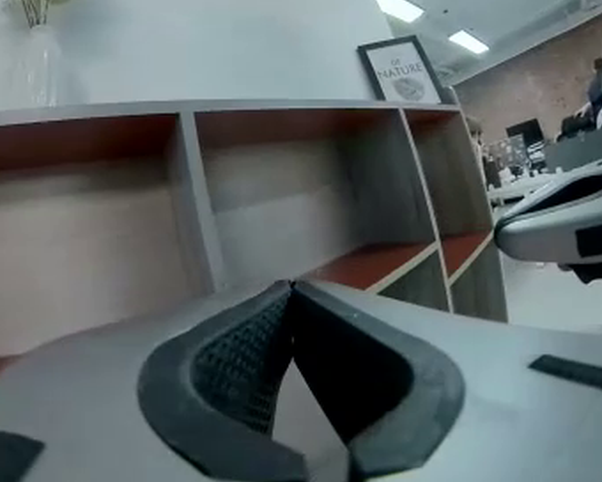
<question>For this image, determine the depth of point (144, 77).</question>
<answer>0.316 m</answer>
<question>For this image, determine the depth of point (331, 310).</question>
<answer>0.092 m</answer>
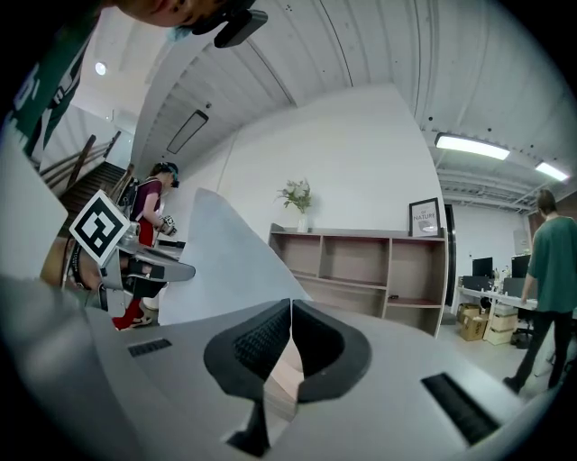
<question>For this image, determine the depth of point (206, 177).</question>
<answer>2.158 m</answer>
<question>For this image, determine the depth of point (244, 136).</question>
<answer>1.852 m</answer>
